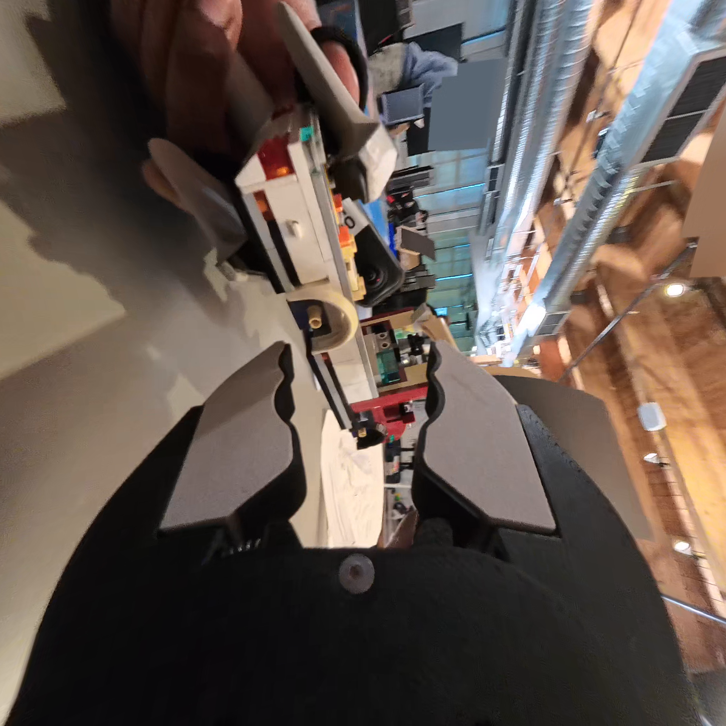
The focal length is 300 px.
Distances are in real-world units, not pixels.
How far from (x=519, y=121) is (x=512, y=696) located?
21.344 ft

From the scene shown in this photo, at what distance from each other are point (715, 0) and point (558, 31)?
2.90 m

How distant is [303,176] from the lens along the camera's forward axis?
81mm

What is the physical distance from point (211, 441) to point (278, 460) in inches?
0.78

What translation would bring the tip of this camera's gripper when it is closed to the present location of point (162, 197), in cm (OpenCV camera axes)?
(-11.0, -8.3, 2.4)

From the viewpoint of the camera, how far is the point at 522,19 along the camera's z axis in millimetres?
4141

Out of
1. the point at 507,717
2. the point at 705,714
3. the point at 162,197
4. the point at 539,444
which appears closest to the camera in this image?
the point at 507,717

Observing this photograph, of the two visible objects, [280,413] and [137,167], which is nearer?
[280,413]

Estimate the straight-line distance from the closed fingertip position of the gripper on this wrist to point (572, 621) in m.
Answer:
0.11

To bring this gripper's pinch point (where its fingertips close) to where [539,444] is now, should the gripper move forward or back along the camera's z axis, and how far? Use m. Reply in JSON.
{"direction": "back", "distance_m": 0.066}

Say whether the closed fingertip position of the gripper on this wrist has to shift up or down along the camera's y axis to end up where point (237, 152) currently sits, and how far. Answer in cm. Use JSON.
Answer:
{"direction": "up", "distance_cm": 9.7}

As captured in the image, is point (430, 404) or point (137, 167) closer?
point (430, 404)

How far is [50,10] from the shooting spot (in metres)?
0.12

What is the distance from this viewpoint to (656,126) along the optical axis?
2050 millimetres

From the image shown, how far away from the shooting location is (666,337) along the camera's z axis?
3136mm

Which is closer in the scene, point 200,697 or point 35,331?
point 200,697

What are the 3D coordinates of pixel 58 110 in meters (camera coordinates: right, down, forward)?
(-0.122, -0.101, 0.122)

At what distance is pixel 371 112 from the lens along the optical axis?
576mm

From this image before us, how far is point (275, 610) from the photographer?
46 millimetres

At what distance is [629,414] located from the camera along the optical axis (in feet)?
12.77

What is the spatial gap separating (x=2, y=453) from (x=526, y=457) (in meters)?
0.16

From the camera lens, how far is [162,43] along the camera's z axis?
0.393 feet

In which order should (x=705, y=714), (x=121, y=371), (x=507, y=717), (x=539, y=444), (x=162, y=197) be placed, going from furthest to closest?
(x=705, y=714)
(x=162, y=197)
(x=121, y=371)
(x=539, y=444)
(x=507, y=717)

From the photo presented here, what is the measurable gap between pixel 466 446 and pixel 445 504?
0.053 feet

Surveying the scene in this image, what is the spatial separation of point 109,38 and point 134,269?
110mm

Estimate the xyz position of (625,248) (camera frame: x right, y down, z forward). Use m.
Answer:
(3.148, -1.369, 3.646)

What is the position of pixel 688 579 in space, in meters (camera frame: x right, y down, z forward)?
(3.306, 2.193, 3.091)
